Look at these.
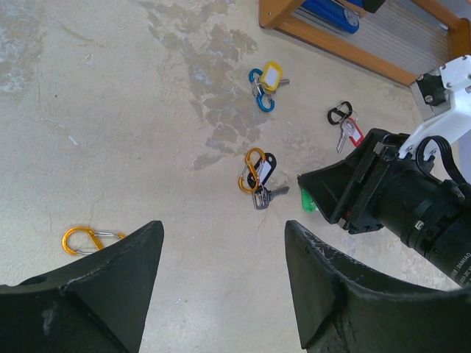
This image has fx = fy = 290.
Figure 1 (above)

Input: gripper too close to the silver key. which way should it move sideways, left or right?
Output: Left
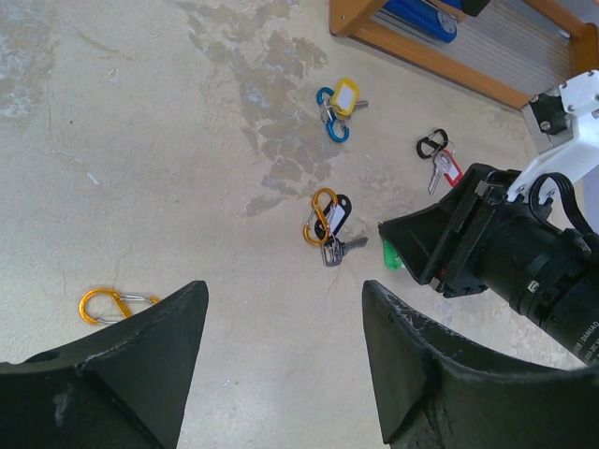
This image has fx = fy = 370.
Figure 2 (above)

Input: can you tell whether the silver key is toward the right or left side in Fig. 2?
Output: Right
